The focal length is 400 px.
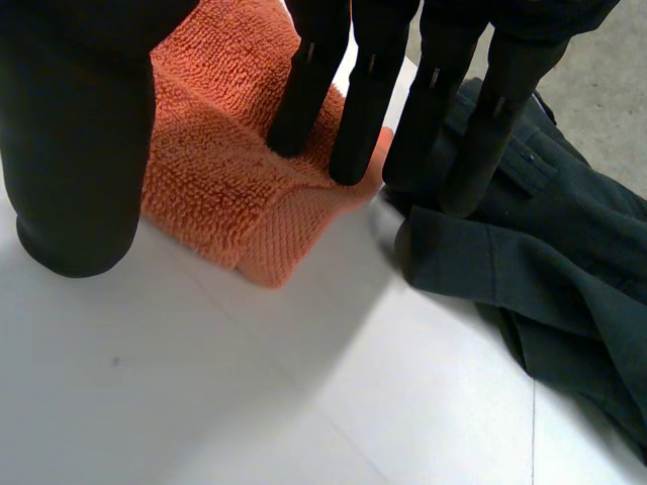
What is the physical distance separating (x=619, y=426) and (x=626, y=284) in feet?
0.29

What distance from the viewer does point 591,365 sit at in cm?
16.9

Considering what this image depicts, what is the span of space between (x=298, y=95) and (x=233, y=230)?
0.208 feet

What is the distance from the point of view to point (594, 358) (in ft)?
0.55

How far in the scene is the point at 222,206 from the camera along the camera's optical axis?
111mm

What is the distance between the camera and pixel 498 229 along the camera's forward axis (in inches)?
6.26

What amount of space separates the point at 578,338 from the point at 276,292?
13.4cm

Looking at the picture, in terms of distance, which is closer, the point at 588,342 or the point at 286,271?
the point at 286,271

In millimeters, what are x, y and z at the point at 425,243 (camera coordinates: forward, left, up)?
(167, -44, -2)

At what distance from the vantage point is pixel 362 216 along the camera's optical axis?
0.17 metres

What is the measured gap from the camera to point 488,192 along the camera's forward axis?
0.17 meters

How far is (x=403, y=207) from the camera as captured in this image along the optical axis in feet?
0.63

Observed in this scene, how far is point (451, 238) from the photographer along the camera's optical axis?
0.537 ft

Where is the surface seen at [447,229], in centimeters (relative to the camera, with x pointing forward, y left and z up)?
(16.4, -5.3, 0.4)

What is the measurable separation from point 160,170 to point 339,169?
6.7 cm

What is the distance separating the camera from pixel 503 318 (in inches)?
7.44

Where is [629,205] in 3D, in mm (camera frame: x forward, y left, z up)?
(163, -128, 14)

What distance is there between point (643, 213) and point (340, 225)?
127 mm

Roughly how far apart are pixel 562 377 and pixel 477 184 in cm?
10.3
